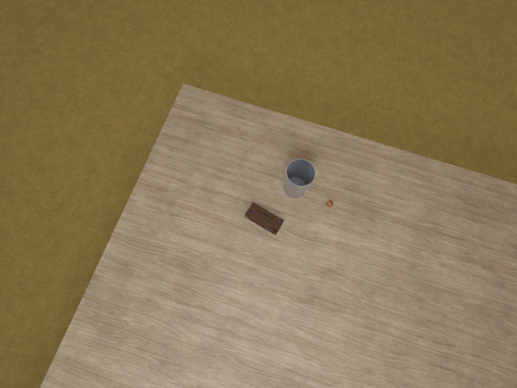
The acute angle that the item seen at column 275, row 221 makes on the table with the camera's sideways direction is 31°.
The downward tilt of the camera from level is 72°.
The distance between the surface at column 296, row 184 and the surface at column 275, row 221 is 12.2 cm.
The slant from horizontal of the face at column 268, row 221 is 1°.
